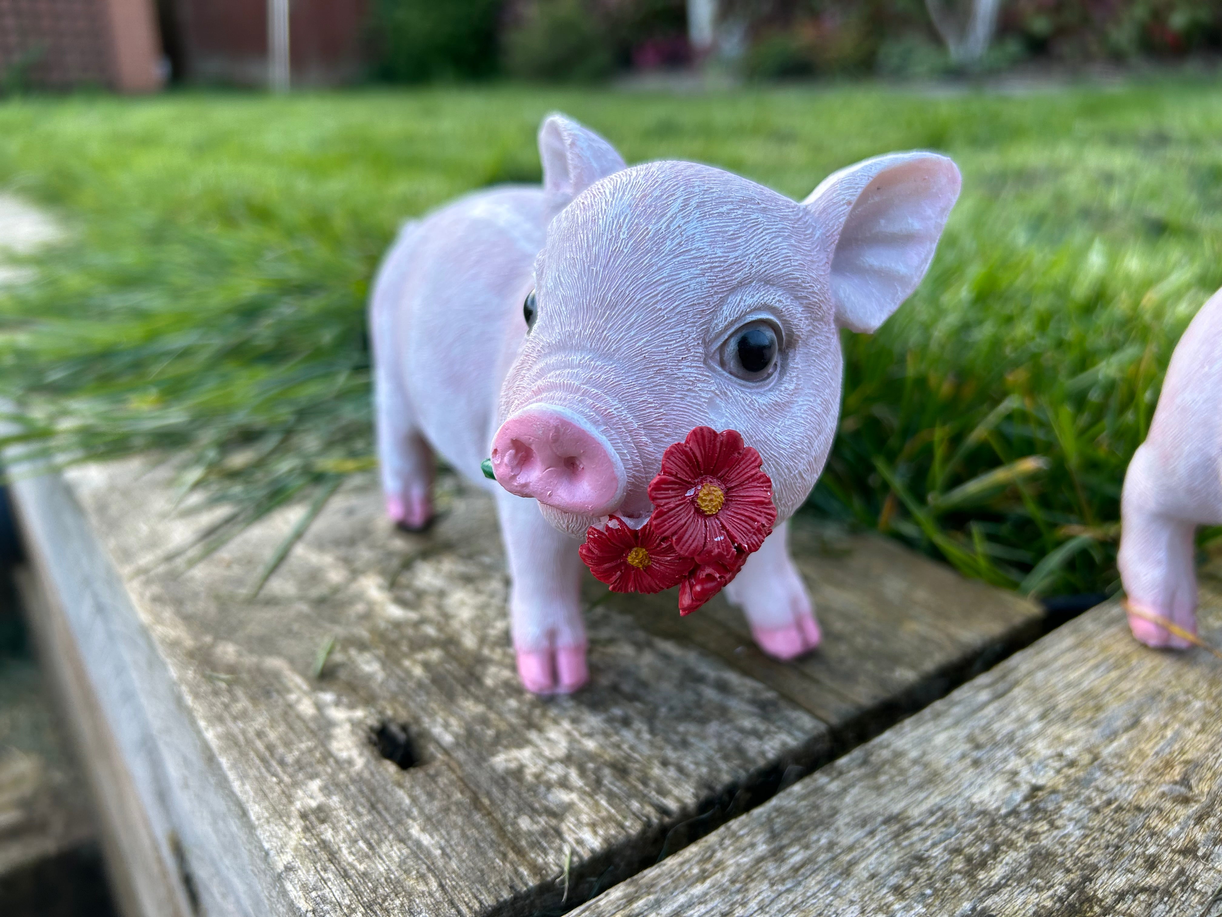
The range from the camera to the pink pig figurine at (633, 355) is 31 centimeters.
